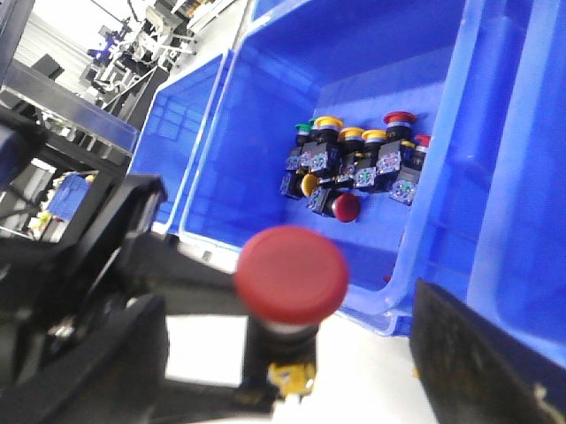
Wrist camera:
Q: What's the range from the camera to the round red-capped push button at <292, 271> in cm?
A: 14.2 centimetres
